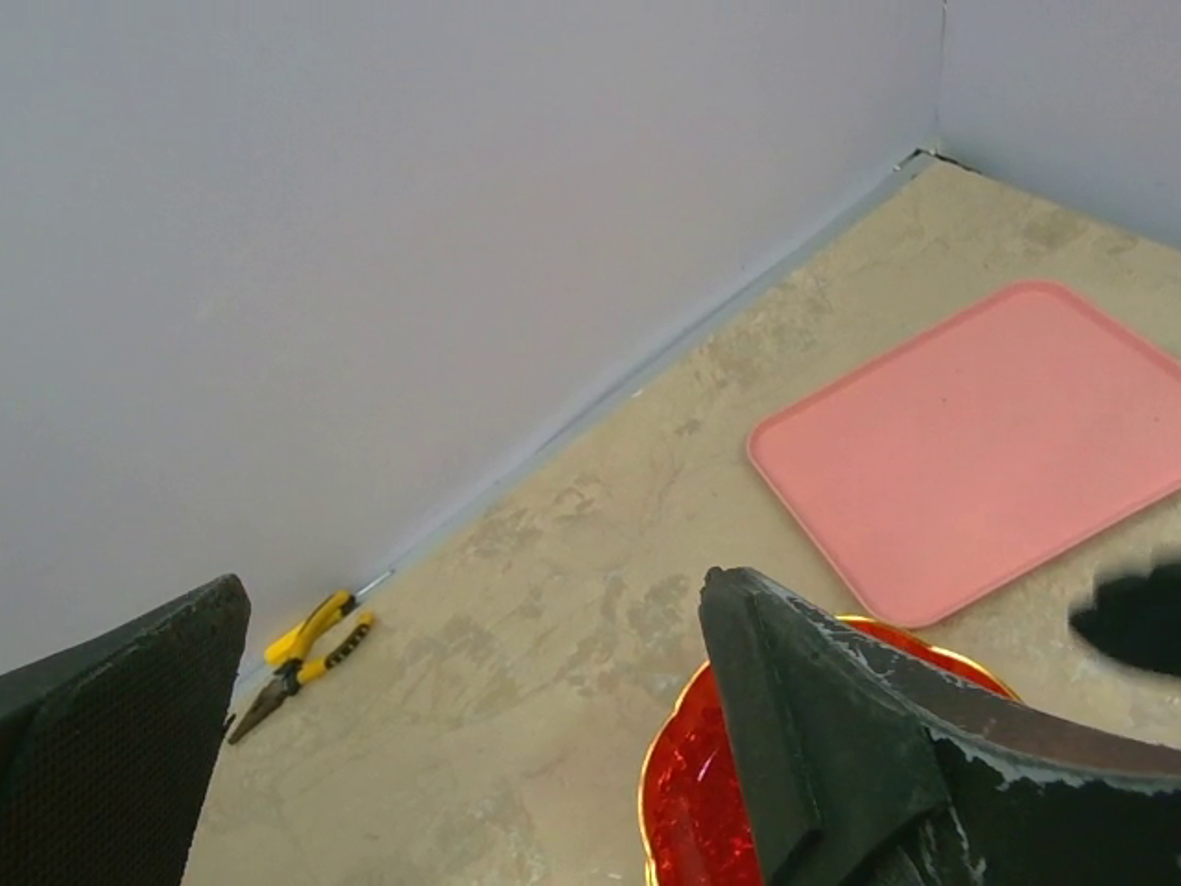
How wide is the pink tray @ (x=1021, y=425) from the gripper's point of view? The real width of the pink tray @ (x=1021, y=425) is roughly 0.307 m.
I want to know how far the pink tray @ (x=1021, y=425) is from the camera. From where the picture was taken, the pink tray @ (x=1021, y=425) is about 0.618 m away.
